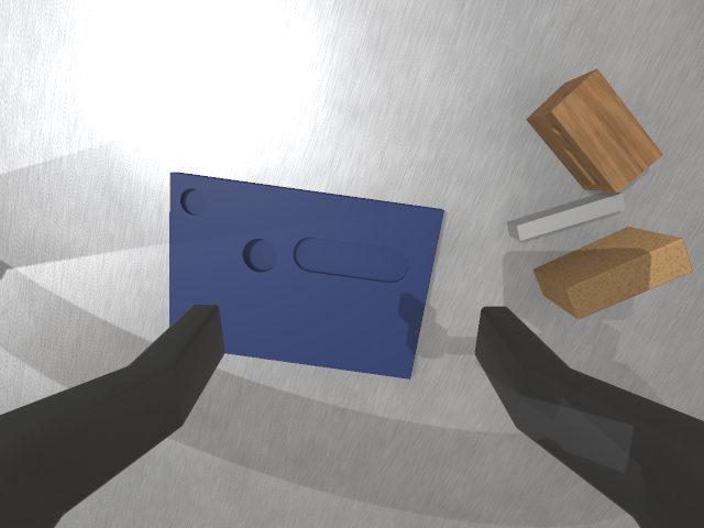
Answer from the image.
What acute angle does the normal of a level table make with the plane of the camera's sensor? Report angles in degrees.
75°
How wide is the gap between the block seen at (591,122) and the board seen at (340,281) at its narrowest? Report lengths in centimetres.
7.7 cm
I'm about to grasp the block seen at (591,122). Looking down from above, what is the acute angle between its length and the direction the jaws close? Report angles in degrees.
45°
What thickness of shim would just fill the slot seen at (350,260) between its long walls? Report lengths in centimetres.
2.5 cm
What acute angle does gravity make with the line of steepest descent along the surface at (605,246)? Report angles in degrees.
0°
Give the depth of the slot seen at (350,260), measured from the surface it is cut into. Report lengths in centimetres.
0.4 cm
